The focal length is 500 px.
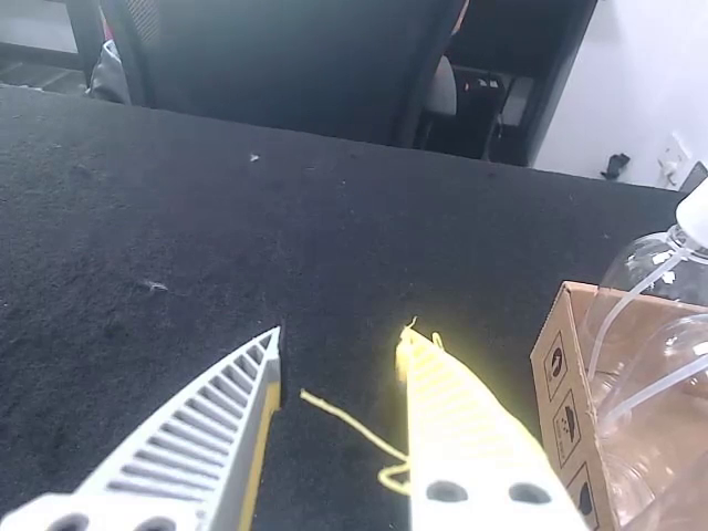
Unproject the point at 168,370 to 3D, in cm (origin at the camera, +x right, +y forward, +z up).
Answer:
(-7.7, 22.6, -5.0)

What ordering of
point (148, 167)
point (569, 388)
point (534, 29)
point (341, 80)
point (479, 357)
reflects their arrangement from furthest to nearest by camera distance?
point (534, 29) > point (341, 80) > point (148, 167) > point (479, 357) > point (569, 388)

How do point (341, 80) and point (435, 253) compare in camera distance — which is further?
point (341, 80)

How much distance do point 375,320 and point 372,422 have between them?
2.29 inches

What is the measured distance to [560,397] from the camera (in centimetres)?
20.2

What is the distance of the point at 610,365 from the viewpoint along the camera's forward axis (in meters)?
0.210

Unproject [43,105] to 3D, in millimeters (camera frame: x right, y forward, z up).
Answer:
(-245, 416, 126)

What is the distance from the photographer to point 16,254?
0.912 ft

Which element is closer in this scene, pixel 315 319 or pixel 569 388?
pixel 569 388

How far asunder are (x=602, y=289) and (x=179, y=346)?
186 millimetres

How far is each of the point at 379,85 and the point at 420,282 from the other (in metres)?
0.354

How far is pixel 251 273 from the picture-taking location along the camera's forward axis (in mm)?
281

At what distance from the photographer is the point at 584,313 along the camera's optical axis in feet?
0.695

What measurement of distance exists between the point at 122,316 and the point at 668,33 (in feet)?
4.699

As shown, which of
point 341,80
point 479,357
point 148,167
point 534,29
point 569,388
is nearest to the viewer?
point 569,388

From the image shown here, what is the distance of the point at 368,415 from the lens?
0.722 ft

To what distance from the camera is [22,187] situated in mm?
325

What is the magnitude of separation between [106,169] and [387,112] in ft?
1.128

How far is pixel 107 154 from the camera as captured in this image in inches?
14.40

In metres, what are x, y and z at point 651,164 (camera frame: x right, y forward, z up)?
(0.832, 1.355, 0.253)

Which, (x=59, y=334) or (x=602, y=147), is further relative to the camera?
(x=602, y=147)

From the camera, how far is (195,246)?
29.5cm

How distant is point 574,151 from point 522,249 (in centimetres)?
125.4
